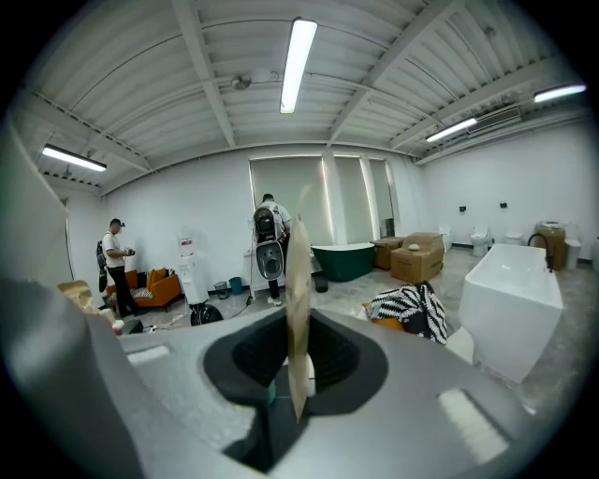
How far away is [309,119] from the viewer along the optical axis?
6.781ft

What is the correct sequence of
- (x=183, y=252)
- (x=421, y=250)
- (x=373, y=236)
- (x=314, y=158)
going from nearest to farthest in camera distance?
(x=421, y=250), (x=183, y=252), (x=314, y=158), (x=373, y=236)

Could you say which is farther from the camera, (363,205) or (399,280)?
(363,205)

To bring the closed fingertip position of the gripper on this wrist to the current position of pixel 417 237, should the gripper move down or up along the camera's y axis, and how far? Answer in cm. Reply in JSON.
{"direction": "up", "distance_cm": 9.4}

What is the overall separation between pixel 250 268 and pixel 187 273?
1141 mm

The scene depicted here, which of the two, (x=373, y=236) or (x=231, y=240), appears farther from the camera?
(x=373, y=236)

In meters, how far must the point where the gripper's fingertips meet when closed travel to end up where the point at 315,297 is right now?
2.116

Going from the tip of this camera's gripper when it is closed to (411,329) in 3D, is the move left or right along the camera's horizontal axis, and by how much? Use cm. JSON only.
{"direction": "right", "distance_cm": 74.0}

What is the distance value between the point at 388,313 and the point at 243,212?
8.622ft

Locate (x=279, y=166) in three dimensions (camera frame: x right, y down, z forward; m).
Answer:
(-0.442, -1.535, 2.738)

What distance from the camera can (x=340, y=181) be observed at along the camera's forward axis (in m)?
3.021

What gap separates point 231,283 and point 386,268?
2.913 m

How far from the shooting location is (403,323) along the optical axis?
74.6 cm

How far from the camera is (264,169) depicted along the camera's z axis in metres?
2.677

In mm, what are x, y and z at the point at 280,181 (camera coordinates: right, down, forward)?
(-416, -1202, 2762)

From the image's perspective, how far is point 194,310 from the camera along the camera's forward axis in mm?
1218

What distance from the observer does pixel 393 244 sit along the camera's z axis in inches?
93.97

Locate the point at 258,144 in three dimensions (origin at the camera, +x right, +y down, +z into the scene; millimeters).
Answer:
(-790, -1799, 2324)

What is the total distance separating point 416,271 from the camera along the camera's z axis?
5.676ft

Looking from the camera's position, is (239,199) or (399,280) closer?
(399,280)

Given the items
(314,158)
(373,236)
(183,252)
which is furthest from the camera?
(373,236)

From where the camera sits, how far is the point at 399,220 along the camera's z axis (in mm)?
3294

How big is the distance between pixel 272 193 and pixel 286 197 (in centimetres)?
30.0

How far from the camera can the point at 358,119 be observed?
6.838ft

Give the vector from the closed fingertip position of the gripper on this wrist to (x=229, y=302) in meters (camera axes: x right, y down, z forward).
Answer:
(-1.185, 1.012, 2.016)

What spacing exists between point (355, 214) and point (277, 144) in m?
2.307

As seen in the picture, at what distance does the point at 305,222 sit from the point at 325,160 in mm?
1454
